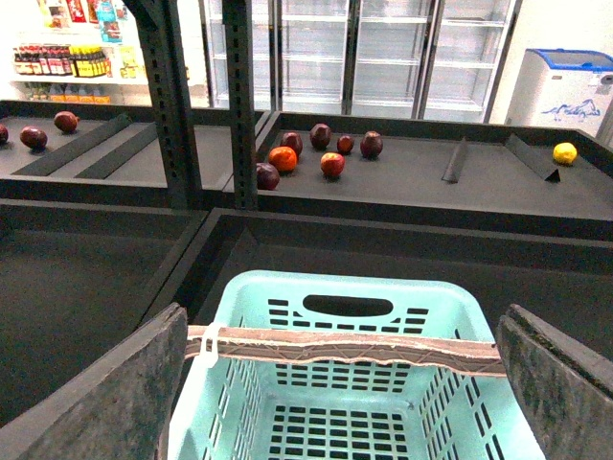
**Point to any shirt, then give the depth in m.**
No shirt in view, so I can't say.

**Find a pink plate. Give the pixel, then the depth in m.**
I can't see the pink plate here.

**What is the current distance between the fingertips and the handle @ (345, 347)? A rough figure will do. Tell me briefly.**
Close to 0.13 m.

